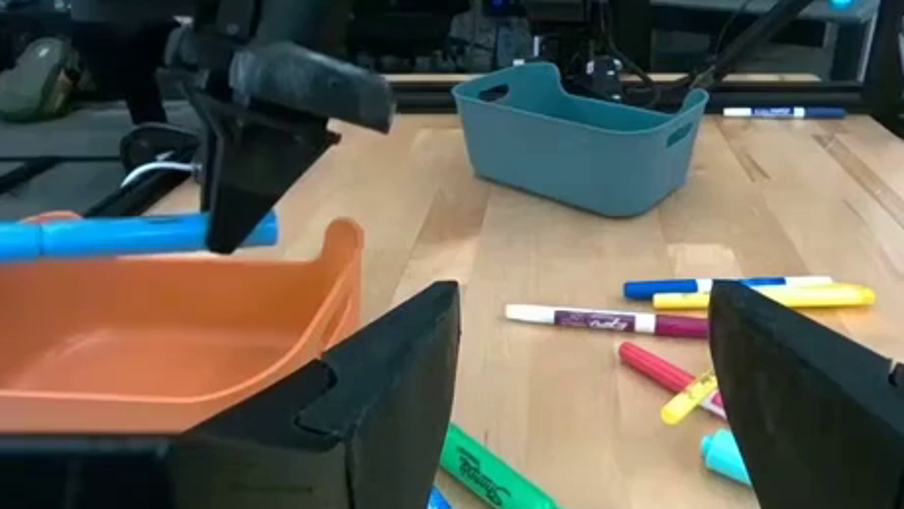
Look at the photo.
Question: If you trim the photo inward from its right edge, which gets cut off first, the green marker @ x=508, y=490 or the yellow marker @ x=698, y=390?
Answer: the yellow marker

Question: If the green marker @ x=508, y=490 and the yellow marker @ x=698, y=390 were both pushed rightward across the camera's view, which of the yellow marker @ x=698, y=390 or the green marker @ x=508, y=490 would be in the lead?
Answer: the yellow marker

